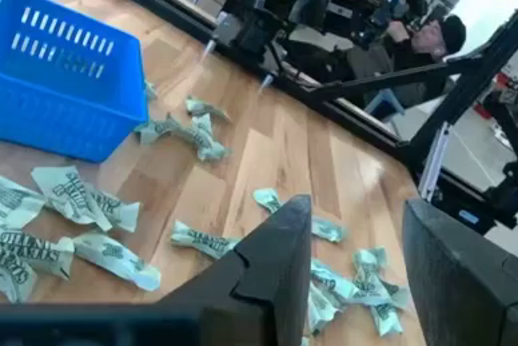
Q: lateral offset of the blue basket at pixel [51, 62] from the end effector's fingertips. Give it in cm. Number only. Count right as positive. -25.4
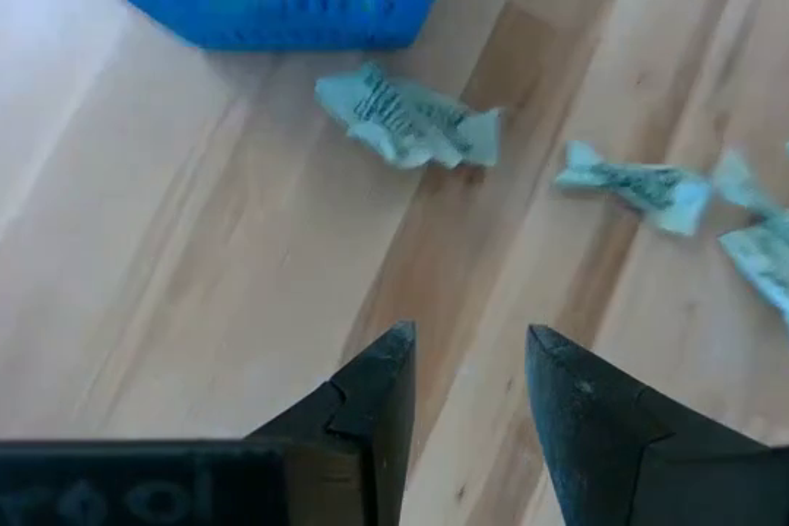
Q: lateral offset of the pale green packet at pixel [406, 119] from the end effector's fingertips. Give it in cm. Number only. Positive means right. -2.1
